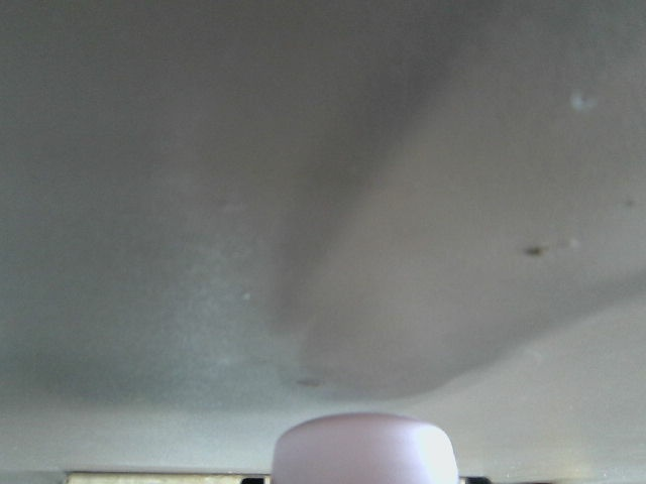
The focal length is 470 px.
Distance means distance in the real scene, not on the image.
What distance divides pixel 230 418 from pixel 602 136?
17.6 centimetres

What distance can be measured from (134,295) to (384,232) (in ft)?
0.18

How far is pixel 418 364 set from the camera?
0.14 metres

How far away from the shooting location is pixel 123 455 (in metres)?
0.26

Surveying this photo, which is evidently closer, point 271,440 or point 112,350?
point 112,350

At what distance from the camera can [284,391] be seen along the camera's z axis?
0.16 metres

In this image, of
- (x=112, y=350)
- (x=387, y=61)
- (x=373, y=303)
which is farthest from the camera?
(x=112, y=350)

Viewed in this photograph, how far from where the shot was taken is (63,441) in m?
0.23

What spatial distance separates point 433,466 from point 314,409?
0.07 m

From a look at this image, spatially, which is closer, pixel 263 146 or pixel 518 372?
pixel 263 146

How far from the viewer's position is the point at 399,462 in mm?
124

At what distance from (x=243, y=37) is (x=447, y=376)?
0.422 ft

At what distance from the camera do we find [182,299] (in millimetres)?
99

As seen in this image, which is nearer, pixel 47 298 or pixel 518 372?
pixel 47 298

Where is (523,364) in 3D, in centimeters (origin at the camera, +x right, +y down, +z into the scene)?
(6.0, 3.7, 14.0)

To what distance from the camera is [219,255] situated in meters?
0.08

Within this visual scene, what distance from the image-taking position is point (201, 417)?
19.1 centimetres

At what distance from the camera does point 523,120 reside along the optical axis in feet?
0.19

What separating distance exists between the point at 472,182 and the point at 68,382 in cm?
13.9

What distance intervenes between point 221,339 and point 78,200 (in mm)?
58

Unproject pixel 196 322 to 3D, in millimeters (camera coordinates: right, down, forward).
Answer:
(-30, 19, 108)

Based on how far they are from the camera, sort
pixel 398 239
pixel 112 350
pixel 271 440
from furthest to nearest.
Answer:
pixel 271 440
pixel 112 350
pixel 398 239

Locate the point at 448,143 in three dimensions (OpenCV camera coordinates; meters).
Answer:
(0.016, -0.013, 0.061)
